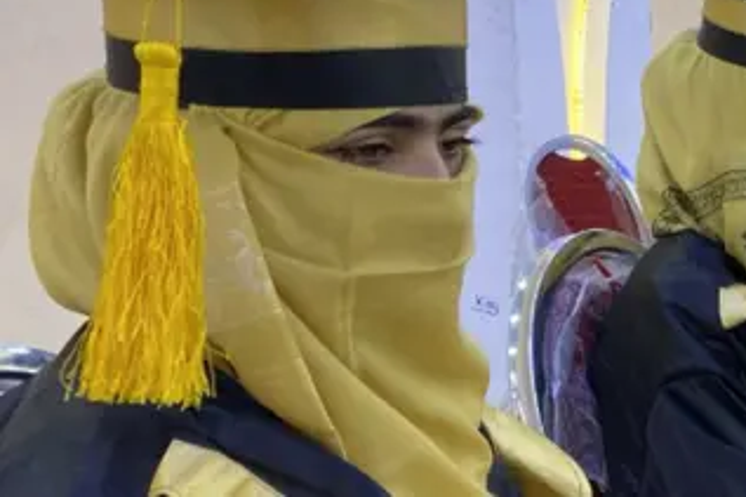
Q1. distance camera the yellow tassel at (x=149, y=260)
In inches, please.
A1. 55.2 inches

